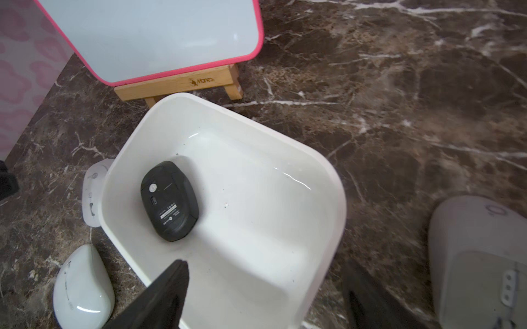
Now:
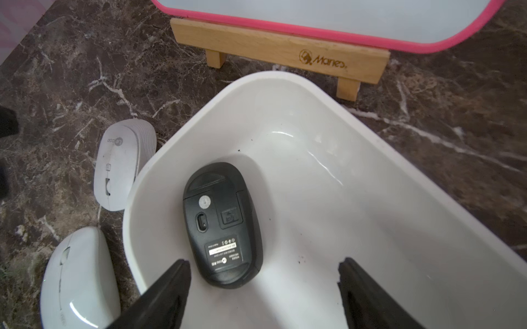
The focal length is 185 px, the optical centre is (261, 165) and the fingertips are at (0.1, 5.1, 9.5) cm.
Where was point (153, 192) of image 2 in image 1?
[116, 189]
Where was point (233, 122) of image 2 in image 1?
[162, 134]
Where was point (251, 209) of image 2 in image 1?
[183, 181]
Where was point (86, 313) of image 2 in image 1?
[91, 305]
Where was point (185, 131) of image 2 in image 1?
[127, 146]
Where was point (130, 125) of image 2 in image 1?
[102, 163]
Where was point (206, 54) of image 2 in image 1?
[147, 103]
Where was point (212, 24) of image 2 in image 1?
[138, 82]
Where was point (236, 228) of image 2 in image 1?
[174, 195]
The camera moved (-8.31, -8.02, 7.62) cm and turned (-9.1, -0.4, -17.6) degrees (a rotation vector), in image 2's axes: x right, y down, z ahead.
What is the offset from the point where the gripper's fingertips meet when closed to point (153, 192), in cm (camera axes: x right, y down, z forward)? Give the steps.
In image 1: (116, 189)
Lens distortion: small
With the camera's turn undone = (116, 189) rotated by (9.1, 0.4, 17.6) degrees = (120, 115)
Disparity in y = 115 − 192 = -77 px
Pixels from centre = 115 − 165 = -50 px
Depth = (focal length × move down − pixels from centre × move ahead) ÷ disparity = (185 × (-8.02) − (-50) × 7.62) ÷ (-77) = (-1483.7 − (-381)) ÷ (-77) = -1102.7 ÷ (-77) = 14.3 cm
Right of the camera = (x − centre x) × depth ÷ focal length = (153 − 261) × 14.3 ÷ 185 = -8.3 cm
Down from the camera = (y − centre y) × depth ÷ focal length = (192 − 165) × 14.3 ÷ 185 = 2.1 cm
Offset = (right, down, depth) − fingertips = (-8.3, 2.1, 14.3) − (0.1, 5.1, 9.5) = (-8.4, -3.0, 4.8) cm
Between the fingers? no
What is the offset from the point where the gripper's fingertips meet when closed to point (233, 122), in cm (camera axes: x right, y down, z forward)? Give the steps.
In image 1: (162, 134)
Lens distortion: small
With the camera's turn undone = (162, 134) rotated by (9.1, 0.4, 17.6) degrees = (178, 73)
Disparity in x = 178 − 233 = -55 px
Pixels from centre = 178 − 261 = -83 px
Depth = (focal length × move right − pixels from centre × move ahead) ÷ disparity = (185 × (-8.31) − (-83) × 7.62) ÷ (-55) = (-1537.35 − (-632.46)) ÷ (-55) = -904.89 ÷ (-55) = 16.5 cm
Right of the camera ≈ -2.5 cm
Down from the camera ≈ -3.6 cm
Offset = (right, down, depth) − fingertips = (-2.5, -3.6, 16.5) − (0.1, 5.1, 9.5) = (-2.6, -8.7, 7.0) cm
Between the fingers? no
